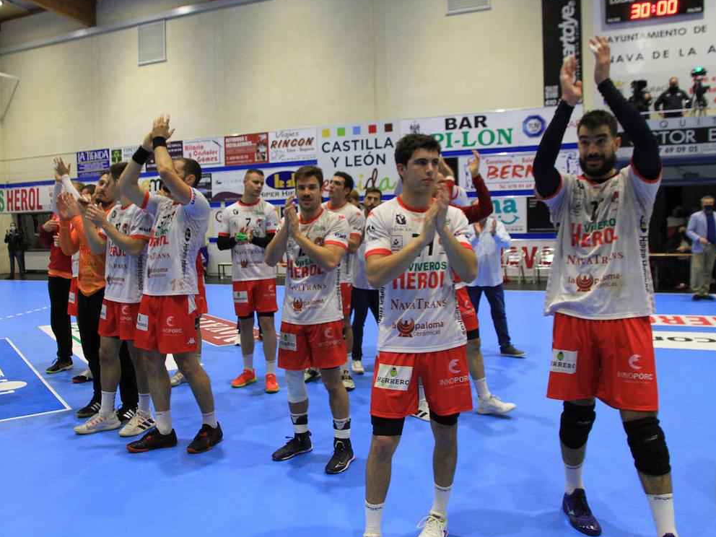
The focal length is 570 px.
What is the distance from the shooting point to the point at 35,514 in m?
3.45

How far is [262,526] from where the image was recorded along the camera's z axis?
3.33m

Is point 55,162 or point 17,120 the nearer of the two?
point 55,162

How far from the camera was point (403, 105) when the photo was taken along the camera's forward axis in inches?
661

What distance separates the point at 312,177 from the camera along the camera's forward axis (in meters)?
4.22

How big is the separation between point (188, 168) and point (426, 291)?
227 centimetres

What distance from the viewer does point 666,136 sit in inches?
540

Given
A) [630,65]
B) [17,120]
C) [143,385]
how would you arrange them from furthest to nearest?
[17,120] → [630,65] → [143,385]

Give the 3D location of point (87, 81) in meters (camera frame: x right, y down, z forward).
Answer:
(-10.04, -6.93, 20.56)

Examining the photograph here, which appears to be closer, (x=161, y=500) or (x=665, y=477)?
(x=665, y=477)

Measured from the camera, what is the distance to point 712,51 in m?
14.4

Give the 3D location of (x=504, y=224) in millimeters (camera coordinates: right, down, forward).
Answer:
(3825, -1163, 15189)

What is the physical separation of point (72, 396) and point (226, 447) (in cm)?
235

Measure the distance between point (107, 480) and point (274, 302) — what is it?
105 inches

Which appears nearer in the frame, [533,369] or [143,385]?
[143,385]

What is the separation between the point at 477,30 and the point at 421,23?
1.63 m

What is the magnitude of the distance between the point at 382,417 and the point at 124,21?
831 inches

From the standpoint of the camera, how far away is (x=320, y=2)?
56.8 ft

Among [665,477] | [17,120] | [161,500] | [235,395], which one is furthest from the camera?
[17,120]

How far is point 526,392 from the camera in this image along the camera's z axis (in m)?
5.78

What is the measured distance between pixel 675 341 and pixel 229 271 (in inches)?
565

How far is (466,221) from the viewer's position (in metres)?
3.30

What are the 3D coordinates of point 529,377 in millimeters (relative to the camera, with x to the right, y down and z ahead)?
(1842, 1181, 6285)
